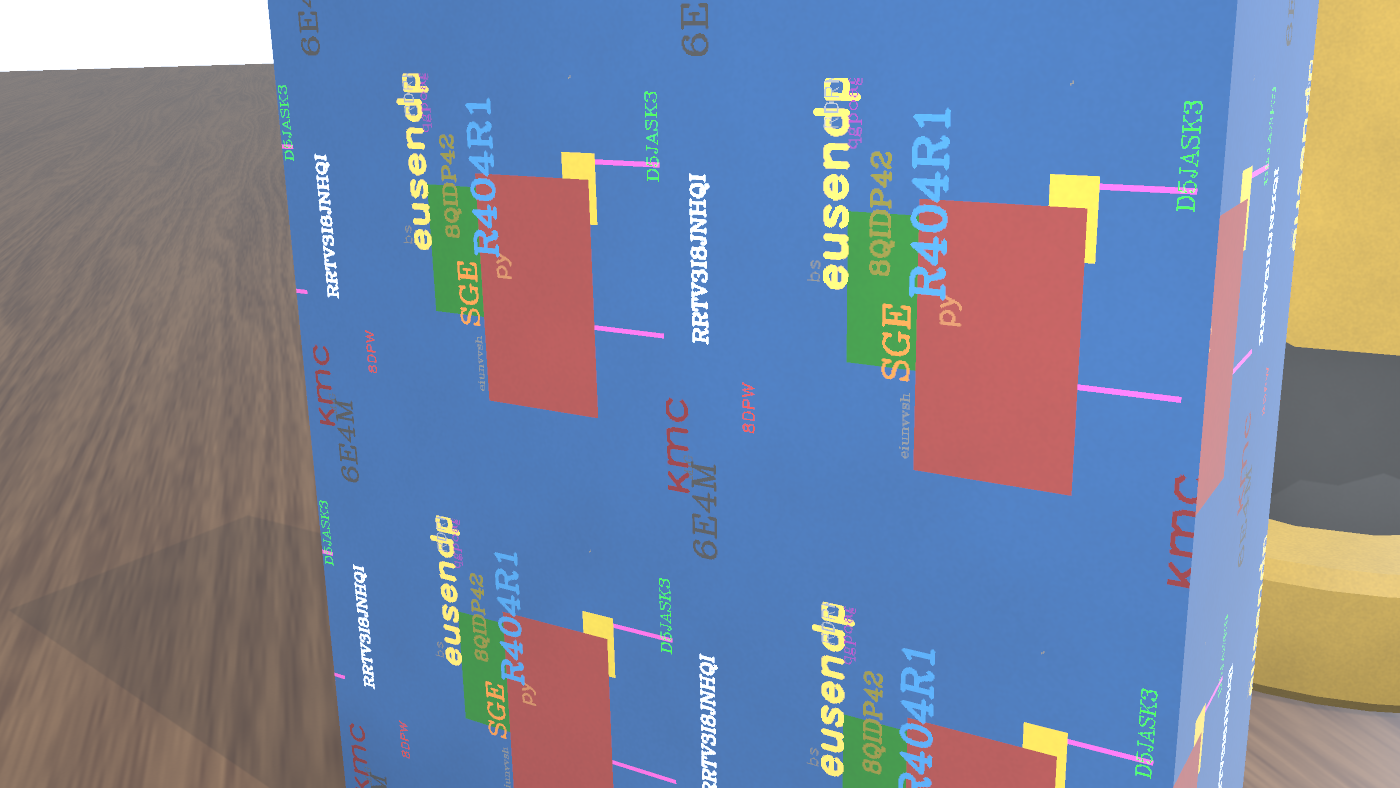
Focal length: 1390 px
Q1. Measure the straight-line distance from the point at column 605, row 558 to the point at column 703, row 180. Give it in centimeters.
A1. 6.7

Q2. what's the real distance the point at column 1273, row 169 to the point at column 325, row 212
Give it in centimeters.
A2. 15.5

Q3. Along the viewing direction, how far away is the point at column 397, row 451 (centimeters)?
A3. 25.0

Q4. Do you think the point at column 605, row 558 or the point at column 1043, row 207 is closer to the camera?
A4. point at column 1043, row 207

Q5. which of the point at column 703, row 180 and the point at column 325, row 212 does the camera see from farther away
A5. point at column 325, row 212

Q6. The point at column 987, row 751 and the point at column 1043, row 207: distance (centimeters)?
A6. 7.9

